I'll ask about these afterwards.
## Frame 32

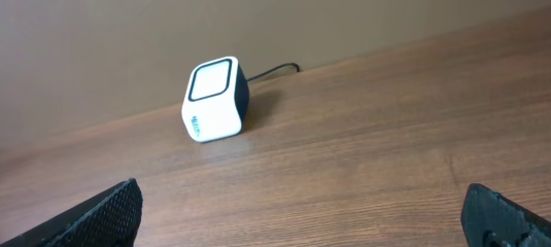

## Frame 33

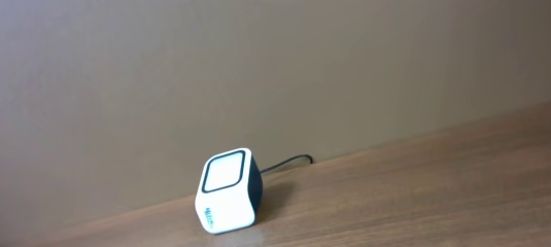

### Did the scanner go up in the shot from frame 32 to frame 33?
no

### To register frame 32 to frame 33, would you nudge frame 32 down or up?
down

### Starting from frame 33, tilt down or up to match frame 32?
down

